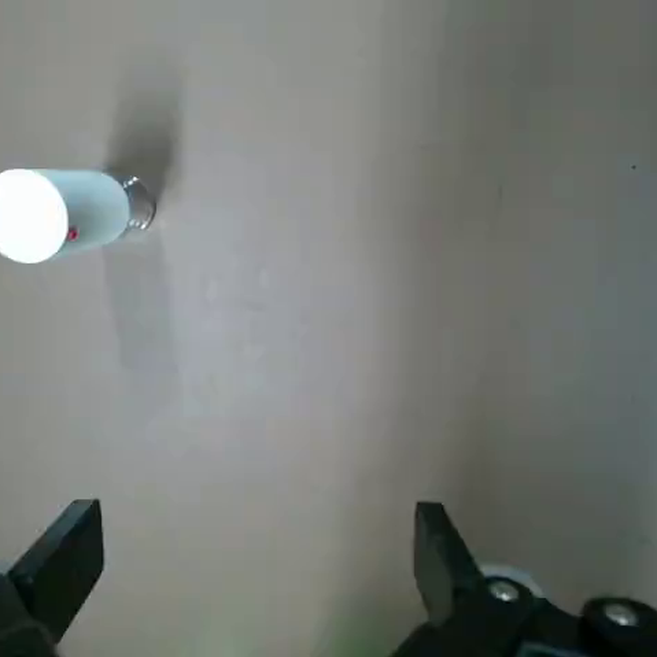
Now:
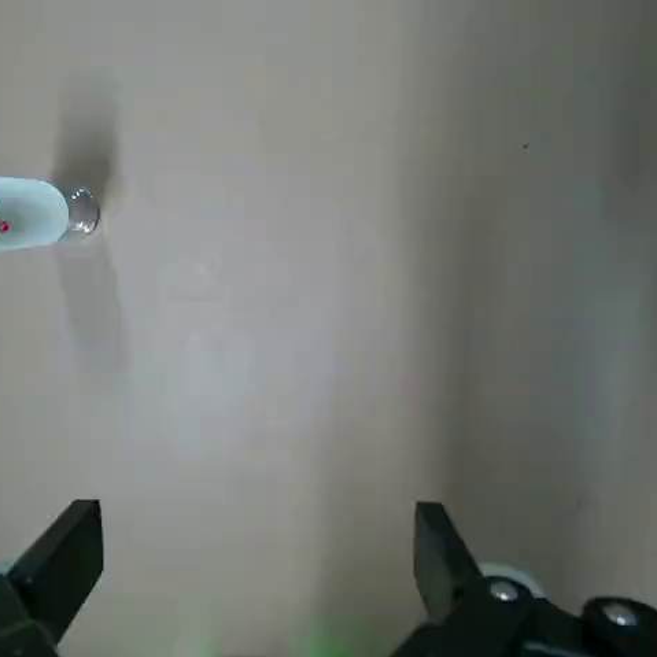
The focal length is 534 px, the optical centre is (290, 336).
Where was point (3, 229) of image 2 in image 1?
[71, 237]
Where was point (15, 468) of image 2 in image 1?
[45, 473]
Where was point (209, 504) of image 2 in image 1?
[250, 521]
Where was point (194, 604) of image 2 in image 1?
[226, 619]
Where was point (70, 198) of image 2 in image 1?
[126, 190]
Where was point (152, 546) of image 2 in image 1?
[187, 560]
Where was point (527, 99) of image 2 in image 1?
[639, 114]
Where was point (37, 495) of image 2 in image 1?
[67, 503]
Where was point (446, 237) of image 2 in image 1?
[532, 259]
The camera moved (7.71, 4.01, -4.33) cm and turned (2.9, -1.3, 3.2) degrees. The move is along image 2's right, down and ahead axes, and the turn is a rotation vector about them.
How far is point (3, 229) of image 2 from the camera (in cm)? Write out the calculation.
In image 1: (71, 237)
Lens distortion: small
Corrected for the turn = (71, 237) rotated by (-2.9, 1.3, -3.2) degrees = (82, 277)
Parallax in x = 82 − 3 = 79 px
Pixels from centre = 82 − 290 = -208 px
Depth = (focal length × move right − pixels from centre × move ahead) ÷ parallax = (534 × 7.71 − (-208) × (-4.33)) ÷ 79 = (4117.14 − 900.64) ÷ 79 = 3216.5 ÷ 79 = 40.7 cm
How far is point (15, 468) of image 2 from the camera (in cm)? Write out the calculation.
In image 1: (45, 473)
Lens distortion: small
Corrected for the turn = (45, 473) rotated by (-2.9, 1.3, -3.2) degrees = (65, 514)
Parallax in x = 65 − 15 = 50 px
Pixels from centre = 65 − 290 = -225 px
Depth = (focal length × move right − pixels from centre × move ahead) ÷ parallax = (534 × 7.71 − (-225) × (-4.33)) ÷ 50 = (4117.14 − 974.25) ÷ 50 = 3142.89 ÷ 50 = 62.9 cm
